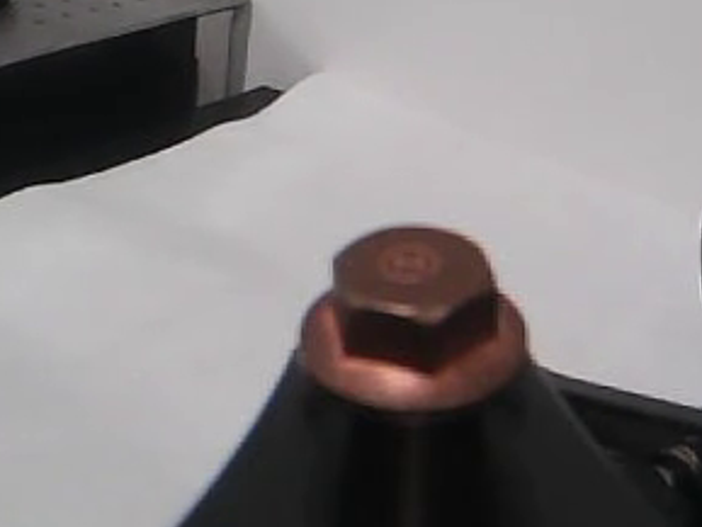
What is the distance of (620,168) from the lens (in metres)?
0.802

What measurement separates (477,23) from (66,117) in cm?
28.3

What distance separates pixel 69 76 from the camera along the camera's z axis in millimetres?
765

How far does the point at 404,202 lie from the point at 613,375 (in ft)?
0.643

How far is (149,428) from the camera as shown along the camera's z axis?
0.517m

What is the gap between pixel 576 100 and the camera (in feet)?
2.620

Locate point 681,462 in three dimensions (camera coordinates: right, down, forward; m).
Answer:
(0.057, 0.034, 0.210)

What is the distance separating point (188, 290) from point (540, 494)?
0.538m

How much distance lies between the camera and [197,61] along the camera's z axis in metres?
0.885

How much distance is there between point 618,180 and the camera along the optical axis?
805mm

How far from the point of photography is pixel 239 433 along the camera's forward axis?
0.522m

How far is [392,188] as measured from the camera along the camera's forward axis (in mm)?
758

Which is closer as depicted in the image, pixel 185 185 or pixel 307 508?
pixel 307 508

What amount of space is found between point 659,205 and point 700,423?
1.974ft

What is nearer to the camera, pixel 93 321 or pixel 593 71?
pixel 93 321

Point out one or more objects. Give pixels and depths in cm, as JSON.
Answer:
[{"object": "copper bolt", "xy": [411, 324], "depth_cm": 10.1}]

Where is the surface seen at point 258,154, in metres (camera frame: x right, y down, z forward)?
(-0.060, -0.071, 0.776)

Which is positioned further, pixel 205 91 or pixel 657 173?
pixel 205 91
